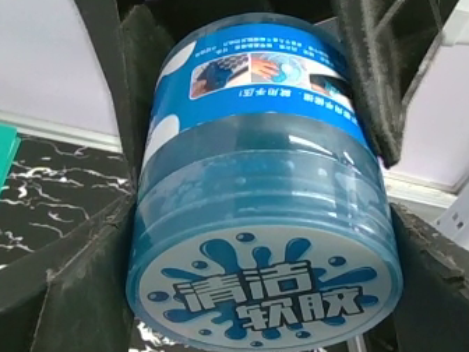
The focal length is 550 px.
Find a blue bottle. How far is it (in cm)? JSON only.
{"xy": [265, 253], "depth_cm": 11.0}
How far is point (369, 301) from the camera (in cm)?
12.3
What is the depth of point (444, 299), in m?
0.097
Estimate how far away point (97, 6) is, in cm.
17.7
